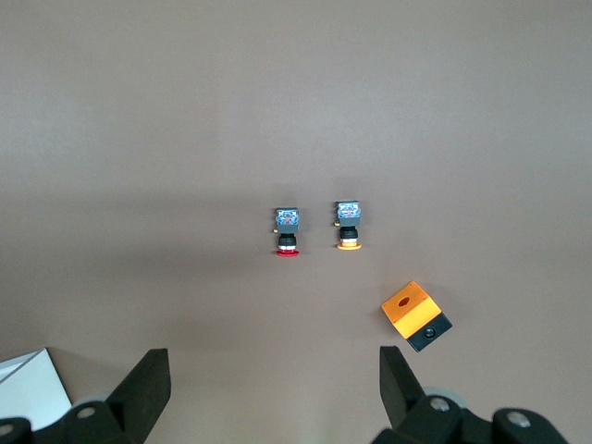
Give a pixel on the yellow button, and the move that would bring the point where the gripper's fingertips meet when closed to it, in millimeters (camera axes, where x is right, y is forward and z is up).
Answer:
[349,227], offset (92, 409, 54)

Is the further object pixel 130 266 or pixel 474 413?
pixel 474 413

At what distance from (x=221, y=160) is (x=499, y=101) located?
17.80 inches

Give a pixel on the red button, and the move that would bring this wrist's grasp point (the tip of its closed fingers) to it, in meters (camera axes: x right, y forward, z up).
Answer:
[288,230], offset (-0.005, 0.400, 0.048)

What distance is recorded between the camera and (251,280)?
0.61 m

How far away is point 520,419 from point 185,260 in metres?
0.56

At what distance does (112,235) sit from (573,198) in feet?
2.53

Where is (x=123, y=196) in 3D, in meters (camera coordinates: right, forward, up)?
(-0.282, 0.574, 0.043)

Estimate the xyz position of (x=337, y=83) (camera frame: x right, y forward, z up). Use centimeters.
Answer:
(6.0, 55.2, 21.6)

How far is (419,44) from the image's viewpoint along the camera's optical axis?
544 millimetres

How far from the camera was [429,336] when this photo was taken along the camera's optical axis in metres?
0.56

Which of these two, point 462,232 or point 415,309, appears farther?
point 462,232

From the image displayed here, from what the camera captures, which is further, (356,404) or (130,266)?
(356,404)

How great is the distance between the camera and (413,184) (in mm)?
585

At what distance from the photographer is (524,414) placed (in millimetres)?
96

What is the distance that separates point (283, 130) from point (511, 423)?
20.30 inches

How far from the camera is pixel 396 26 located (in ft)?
1.77

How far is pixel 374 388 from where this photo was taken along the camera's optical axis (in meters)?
0.65

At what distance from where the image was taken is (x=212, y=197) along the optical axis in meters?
0.58
